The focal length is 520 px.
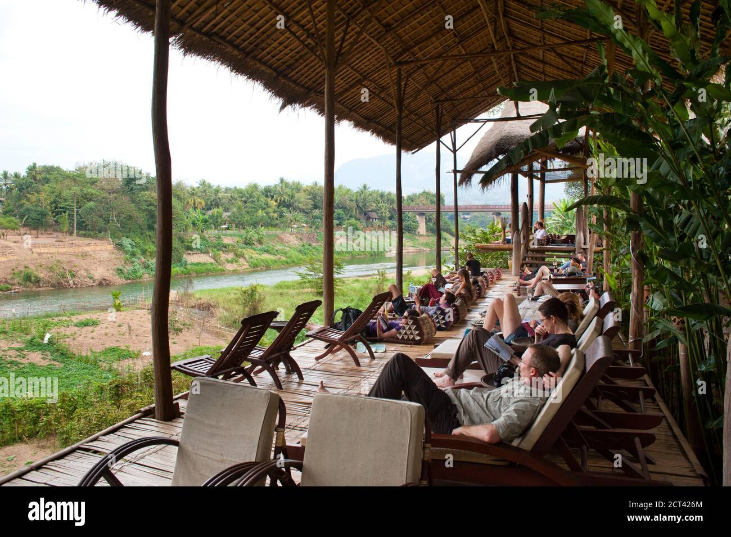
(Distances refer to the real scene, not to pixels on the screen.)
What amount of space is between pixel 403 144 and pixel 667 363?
11064mm

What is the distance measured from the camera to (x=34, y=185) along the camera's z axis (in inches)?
800

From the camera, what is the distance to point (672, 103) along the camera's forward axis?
7.42 ft

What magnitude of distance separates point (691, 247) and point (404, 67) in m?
8.08

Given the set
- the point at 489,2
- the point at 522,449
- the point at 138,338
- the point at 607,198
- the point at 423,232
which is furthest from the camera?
the point at 423,232

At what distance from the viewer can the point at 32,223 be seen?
19.6m

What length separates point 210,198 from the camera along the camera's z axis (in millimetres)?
29141

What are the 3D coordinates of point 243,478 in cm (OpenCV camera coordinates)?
(-44, 76, 189)

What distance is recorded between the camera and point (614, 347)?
440 centimetres

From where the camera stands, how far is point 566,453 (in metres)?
2.65

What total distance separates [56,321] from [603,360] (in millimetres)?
16182

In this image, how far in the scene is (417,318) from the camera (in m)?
6.35

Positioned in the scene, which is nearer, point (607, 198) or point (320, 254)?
point (607, 198)

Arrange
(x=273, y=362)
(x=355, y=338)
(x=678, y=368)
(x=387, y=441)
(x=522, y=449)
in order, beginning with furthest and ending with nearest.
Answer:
1. (x=355, y=338)
2. (x=273, y=362)
3. (x=678, y=368)
4. (x=522, y=449)
5. (x=387, y=441)

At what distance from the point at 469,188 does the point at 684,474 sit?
14.9m

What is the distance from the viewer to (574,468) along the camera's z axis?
2.63 metres

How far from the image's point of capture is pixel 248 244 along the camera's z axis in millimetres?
27781

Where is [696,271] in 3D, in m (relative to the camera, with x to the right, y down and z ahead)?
(1.71, 0.02, 2.70)

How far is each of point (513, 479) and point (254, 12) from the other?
6.13 metres

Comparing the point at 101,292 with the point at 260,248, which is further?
the point at 260,248

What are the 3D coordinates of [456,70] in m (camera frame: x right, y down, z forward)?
(2.12, -4.59, 12.12)

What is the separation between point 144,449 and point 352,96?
8.08 metres

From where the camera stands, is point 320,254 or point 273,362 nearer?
point 273,362
